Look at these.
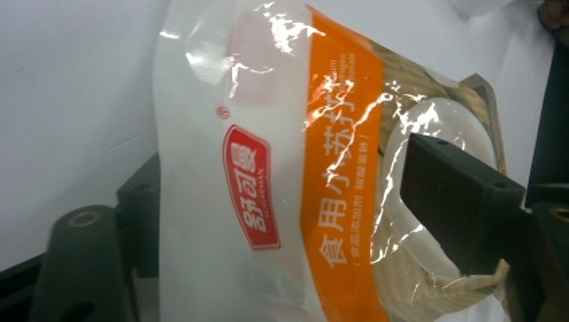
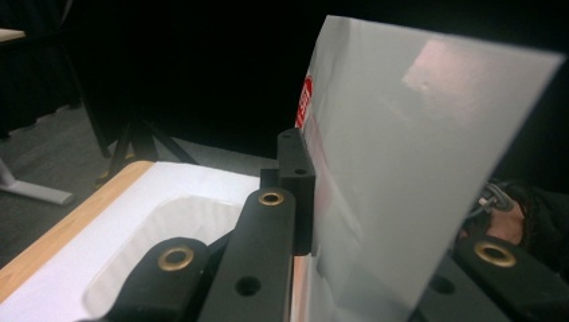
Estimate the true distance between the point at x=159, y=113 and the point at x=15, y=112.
50.4 inches
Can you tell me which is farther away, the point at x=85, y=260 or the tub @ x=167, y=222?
The point at x=85, y=260
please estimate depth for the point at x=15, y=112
72.8 inches
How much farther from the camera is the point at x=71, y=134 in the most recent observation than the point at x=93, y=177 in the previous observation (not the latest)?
69.9 inches
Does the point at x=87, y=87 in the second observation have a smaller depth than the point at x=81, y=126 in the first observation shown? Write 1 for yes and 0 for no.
0
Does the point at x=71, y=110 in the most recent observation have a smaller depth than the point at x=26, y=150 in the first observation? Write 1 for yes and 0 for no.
0
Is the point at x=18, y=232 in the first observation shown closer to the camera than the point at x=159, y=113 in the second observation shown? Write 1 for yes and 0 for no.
1
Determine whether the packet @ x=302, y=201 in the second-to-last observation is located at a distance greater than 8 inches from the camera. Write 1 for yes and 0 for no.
0
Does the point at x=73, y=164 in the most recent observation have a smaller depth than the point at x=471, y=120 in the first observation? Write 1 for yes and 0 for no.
0
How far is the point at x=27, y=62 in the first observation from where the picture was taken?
3.5 inches
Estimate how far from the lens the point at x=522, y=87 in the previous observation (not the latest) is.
12.6 inches
